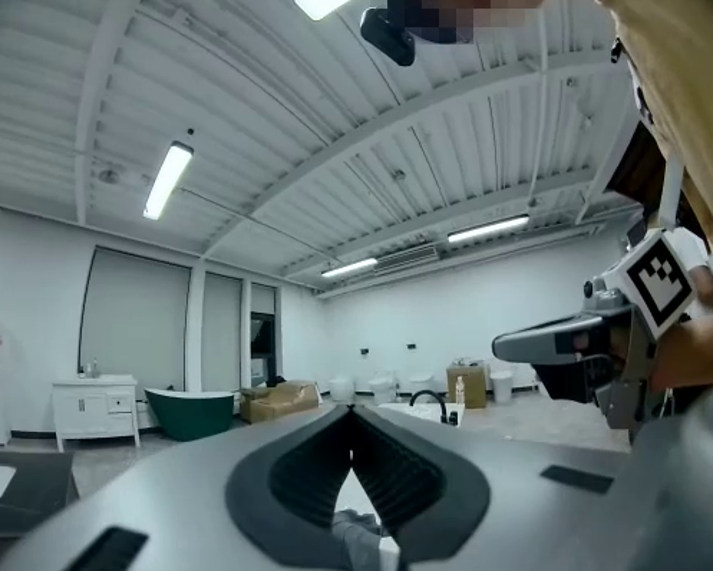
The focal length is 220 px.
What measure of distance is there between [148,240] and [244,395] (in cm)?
274.9

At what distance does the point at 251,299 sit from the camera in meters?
4.064

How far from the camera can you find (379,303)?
4.901 m

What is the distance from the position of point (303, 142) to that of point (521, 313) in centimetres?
417.3

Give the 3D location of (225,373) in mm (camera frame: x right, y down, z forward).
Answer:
(-2247, 1502, 3197)

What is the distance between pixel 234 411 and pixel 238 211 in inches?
123.82

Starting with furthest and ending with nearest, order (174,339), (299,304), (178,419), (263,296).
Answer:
(299,304) → (263,296) → (174,339) → (178,419)

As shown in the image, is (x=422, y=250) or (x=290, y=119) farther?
(x=422, y=250)

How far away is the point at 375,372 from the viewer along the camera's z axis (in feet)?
15.033

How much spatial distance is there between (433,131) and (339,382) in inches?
175.07

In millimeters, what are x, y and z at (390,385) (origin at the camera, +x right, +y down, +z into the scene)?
(663, 1869, 3821)

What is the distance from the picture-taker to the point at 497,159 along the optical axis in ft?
6.709

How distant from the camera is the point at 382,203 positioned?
9.002ft

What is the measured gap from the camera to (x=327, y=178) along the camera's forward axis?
2.269 m

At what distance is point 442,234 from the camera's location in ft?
12.058

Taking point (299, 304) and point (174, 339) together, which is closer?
point (174, 339)

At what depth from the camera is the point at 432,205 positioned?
2.904 m

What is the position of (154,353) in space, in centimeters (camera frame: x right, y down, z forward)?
(-291.7, 94.0, 232.6)

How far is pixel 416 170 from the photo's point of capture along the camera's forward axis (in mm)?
2241

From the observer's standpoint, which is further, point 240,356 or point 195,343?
point 240,356

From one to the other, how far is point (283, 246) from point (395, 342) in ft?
9.720

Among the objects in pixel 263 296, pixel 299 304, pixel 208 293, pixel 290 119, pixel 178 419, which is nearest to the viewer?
pixel 290 119

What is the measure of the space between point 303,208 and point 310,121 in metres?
1.249
